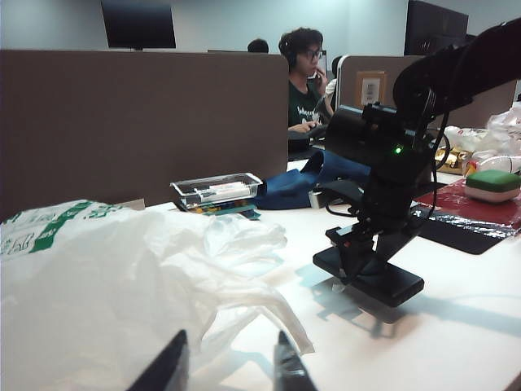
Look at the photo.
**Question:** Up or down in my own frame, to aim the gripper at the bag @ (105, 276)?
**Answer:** The gripper should go down.

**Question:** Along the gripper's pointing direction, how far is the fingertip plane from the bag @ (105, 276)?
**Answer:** That'd be 184 millimeters.

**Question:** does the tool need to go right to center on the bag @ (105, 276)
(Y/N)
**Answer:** N

